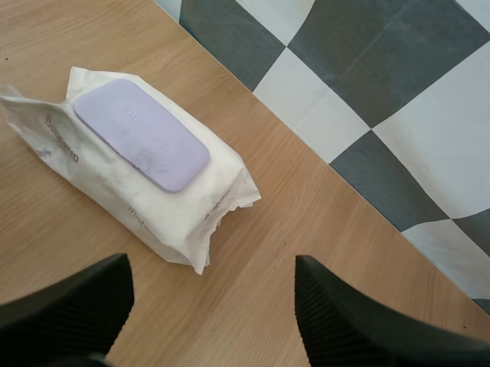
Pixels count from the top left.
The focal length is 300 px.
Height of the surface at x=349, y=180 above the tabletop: 0.0 cm
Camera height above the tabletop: 30.6 cm
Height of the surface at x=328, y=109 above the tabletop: 5.9 cm
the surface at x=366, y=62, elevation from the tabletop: 14.2 cm
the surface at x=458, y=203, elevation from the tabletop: 10.4 cm
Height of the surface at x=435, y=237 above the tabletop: 3.9 cm
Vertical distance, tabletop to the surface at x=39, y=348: 21.6 cm
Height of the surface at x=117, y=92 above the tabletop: 8.0 cm
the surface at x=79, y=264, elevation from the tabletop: 0.0 cm
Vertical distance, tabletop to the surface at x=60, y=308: 21.3 cm
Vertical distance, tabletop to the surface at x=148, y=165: 8.0 cm
